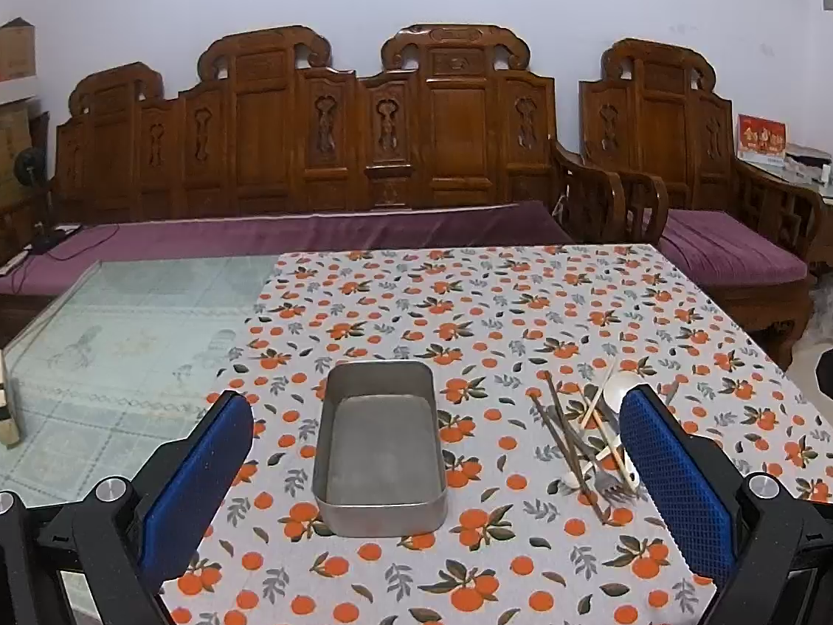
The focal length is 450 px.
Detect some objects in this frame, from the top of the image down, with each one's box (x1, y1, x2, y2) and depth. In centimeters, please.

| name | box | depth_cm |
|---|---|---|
| wooden armchair | [580, 38, 824, 368] | 153.5 |
| purple seat cushion | [658, 209, 808, 288] | 117.2 |
| gray metal tray | [312, 361, 446, 538] | 43.8 |
| metal fork | [565, 424, 631, 501] | 41.0 |

